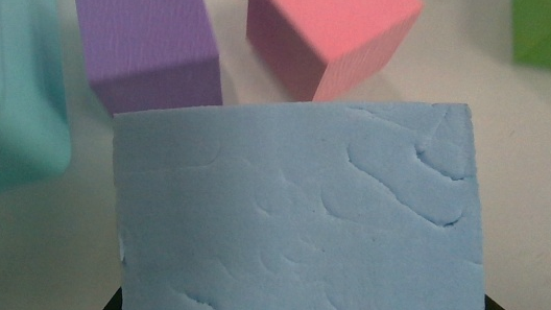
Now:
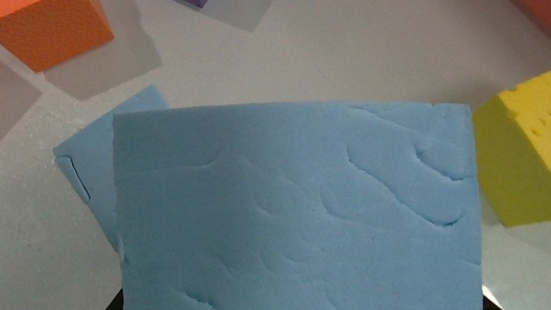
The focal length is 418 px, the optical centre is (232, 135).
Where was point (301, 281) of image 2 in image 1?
moved
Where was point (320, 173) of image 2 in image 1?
moved
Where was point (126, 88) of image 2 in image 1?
out of view
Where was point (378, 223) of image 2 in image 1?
moved
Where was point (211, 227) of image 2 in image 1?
moved
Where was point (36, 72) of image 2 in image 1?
out of view
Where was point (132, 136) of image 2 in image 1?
moved
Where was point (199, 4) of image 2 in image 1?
out of view
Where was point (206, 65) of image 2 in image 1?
out of view
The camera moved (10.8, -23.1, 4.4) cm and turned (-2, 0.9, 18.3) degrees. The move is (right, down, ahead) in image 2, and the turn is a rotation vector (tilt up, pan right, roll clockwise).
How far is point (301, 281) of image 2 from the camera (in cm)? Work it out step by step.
In image 1: it moved, so can't triangulate
Estimated depth ~ 6.3 cm
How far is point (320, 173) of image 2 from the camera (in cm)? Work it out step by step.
In image 1: it moved, so can't triangulate
Estimated depth ~ 6.5 cm
